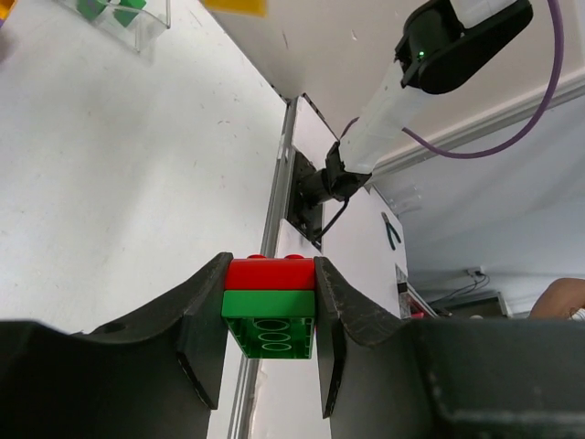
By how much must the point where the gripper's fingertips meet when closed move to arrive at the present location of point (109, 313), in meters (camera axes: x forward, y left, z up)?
(0.196, 0.166, -0.071)

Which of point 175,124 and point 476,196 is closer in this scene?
point 175,124

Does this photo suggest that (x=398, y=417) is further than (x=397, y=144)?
No

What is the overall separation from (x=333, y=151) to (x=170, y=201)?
31.5cm

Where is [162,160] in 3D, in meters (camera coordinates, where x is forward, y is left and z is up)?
(0.465, 0.160, 0.081)

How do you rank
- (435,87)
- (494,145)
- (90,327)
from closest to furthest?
1. (90,327)
2. (435,87)
3. (494,145)

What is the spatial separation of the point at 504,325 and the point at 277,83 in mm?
922

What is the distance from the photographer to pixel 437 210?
1.24 m

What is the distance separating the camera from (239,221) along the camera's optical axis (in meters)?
0.55

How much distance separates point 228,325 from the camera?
0.13 m

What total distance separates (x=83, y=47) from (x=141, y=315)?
460 millimetres

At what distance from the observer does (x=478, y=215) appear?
49.30 inches

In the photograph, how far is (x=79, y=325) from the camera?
32.1 cm

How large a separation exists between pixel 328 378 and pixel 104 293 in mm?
322

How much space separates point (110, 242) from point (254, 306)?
30.3 cm

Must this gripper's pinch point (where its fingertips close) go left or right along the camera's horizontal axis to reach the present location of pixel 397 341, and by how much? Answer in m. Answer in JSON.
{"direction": "right", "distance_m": 0.018}

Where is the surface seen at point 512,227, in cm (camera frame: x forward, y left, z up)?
(202.3, -128.9, -2.5)

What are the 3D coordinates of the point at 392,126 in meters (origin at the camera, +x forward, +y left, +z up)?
(0.516, -0.154, 0.139)

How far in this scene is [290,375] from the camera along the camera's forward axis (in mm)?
522

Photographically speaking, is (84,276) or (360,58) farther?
(360,58)

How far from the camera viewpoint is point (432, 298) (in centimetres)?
289.5

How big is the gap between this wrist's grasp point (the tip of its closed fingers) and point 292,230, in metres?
0.50

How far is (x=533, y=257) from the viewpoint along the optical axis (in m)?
2.33

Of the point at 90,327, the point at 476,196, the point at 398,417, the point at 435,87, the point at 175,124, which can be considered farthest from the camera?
the point at 476,196

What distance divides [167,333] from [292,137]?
735 millimetres

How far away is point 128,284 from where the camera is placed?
0.37 metres

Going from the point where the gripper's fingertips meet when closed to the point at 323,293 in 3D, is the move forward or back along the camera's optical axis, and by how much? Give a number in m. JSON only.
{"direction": "back", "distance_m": 0.047}
